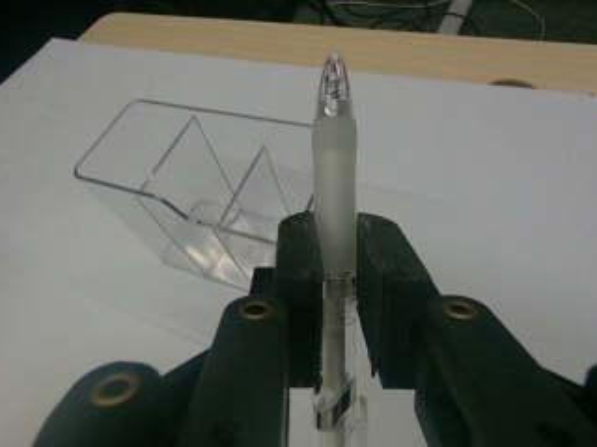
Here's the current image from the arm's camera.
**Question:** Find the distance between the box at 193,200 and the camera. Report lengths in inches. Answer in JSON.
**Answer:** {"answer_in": 10.3}

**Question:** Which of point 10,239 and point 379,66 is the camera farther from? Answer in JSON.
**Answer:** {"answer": "point 379,66"}

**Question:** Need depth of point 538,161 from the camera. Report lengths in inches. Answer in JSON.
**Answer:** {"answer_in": 11.4}

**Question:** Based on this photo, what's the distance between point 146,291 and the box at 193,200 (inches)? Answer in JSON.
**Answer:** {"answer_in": 3.2}

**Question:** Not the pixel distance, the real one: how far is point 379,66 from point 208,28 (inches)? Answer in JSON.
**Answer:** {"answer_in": 9.4}

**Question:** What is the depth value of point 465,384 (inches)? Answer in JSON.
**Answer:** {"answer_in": 2.2}

